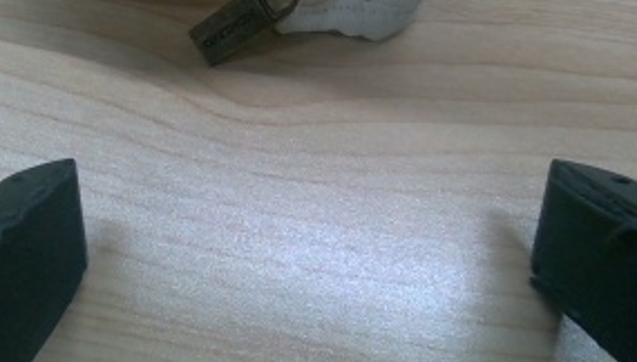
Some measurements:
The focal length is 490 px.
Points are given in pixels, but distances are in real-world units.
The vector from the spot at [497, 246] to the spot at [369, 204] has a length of 0.027 metres.
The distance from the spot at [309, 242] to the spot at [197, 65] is 0.052 metres.
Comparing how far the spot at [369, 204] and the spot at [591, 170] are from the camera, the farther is the spot at [369, 204].
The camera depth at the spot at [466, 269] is 0.104 metres.
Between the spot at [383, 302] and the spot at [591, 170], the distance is 0.044 metres.
